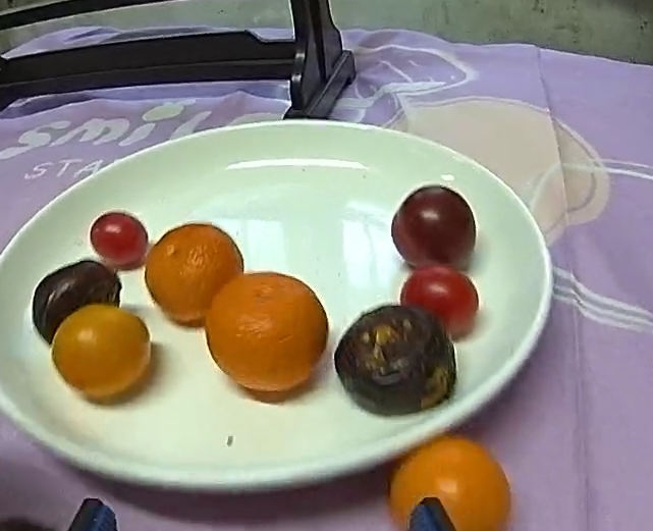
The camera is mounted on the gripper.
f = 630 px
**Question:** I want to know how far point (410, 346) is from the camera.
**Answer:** 21.7 cm

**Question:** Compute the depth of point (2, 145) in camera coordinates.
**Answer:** 47.8 cm

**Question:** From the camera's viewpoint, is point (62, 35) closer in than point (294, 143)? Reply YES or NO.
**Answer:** NO

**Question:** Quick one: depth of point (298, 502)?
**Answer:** 20.5 cm

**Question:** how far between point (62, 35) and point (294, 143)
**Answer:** 45.1 cm

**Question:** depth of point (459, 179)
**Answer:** 32.1 cm

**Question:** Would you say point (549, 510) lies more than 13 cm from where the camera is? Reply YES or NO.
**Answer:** YES

